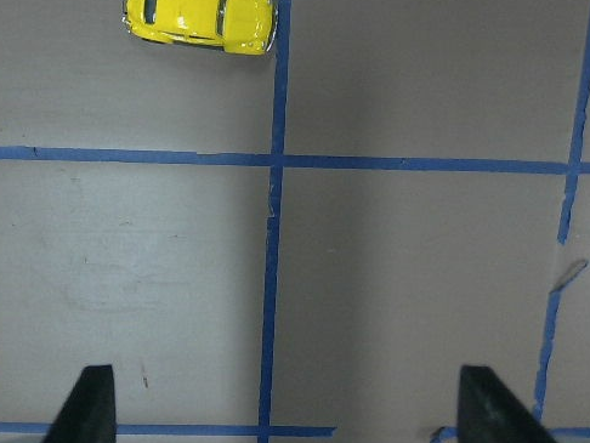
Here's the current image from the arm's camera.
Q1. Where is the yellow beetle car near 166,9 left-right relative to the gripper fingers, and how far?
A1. 6.5 centimetres to the left

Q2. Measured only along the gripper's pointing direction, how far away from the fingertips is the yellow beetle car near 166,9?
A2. 25.4 centimetres

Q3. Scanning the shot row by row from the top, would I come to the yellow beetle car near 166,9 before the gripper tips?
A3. yes

